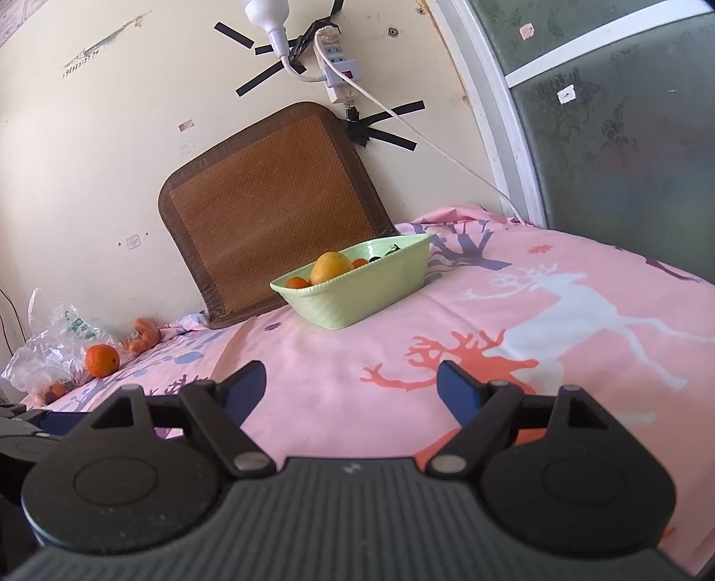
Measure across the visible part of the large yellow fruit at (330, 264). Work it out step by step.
Real size ≈ 4.7 cm
Endpoints: (310, 273), (346, 258)
Size in pixels = √((346 - 310)² + (273 - 258)²) = 39 px
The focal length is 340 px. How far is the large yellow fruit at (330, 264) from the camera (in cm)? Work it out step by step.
Depth = focal length × real size / size in pixels = 340 × 4.7 / 39 = 41.0 cm
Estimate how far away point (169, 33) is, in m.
0.485
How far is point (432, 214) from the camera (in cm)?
61.1
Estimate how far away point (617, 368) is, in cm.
14.2
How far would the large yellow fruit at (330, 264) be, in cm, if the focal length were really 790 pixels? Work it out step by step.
Depth = focal length × real size / size in pixels = 790 × 4.7 / 39 = 95.2 cm
